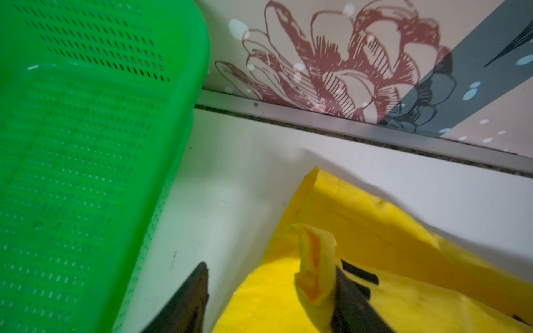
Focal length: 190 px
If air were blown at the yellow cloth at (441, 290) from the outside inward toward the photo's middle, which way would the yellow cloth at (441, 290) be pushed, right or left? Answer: left
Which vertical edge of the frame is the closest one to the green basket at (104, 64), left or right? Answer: left
